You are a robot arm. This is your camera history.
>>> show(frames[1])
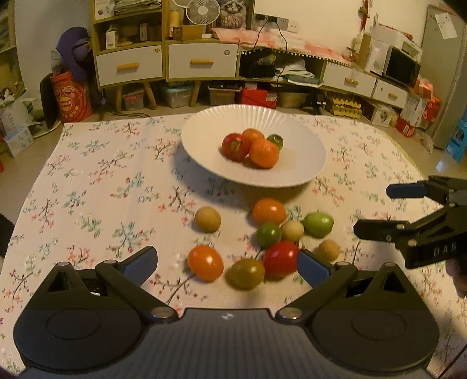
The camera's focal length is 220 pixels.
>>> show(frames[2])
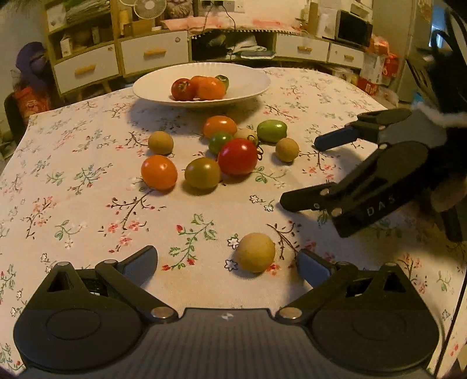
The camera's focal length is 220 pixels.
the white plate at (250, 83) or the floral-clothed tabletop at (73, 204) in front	floral-clothed tabletop
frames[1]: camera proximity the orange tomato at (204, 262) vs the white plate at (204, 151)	orange tomato
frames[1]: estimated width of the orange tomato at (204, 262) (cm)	4
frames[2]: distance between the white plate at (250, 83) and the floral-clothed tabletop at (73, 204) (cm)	31
